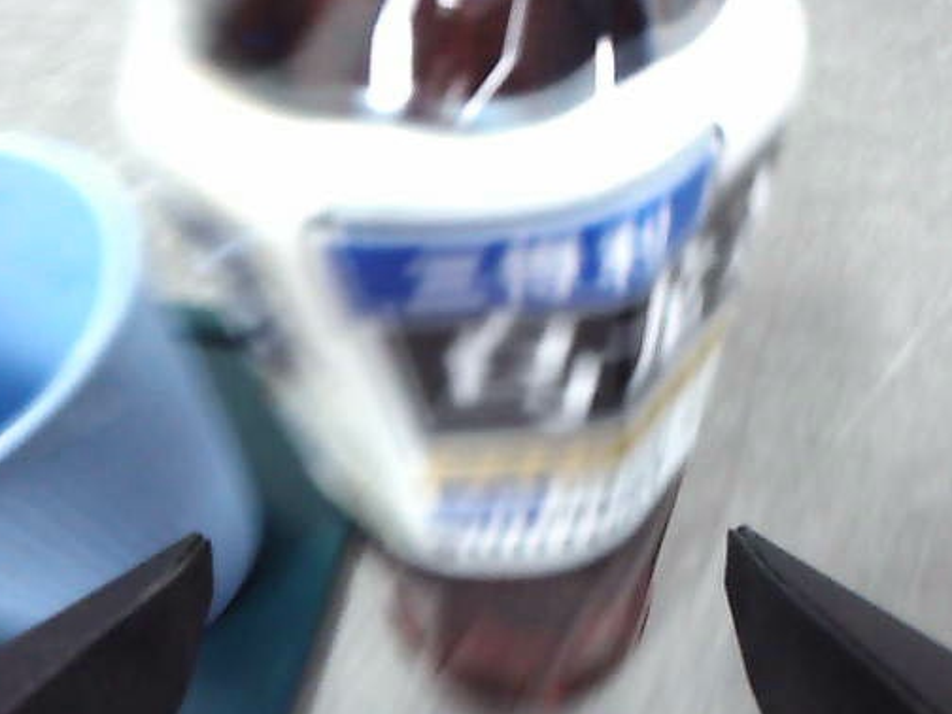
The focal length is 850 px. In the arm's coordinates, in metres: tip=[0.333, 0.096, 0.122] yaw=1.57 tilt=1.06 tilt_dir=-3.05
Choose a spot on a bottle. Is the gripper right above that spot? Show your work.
Bottle: at (480, 125)
Spot straight below the gripper: (475, 559)
Error right in the picture ≈ 0.012 m
Error up in the picture ≈ -0.003 m
Picture right, in the arm's axes = (cos(yaw), sin(yaw)) = (cos(1.57), sin(1.57)) = (0.001, 1.000)
Picture up, in the arm's axes = (-sin(yaw), cos(yaw)) = (-1.000, 0.001)
Move = error right × picture right + error up × picture up = 0.012 × (0.001, 1.000) + (-0.003) × (-1.000, 0.001) = (0.003, 0.012) m
Target = tip + move = (0.333, 0.096) + (0.003, 0.012) = (0.336, 0.108) m
Distance to move = √(0.003² + 0.012²) = 0.012 m
Lined up (within 0.02 m)? 0.012 < 0.02, so yes
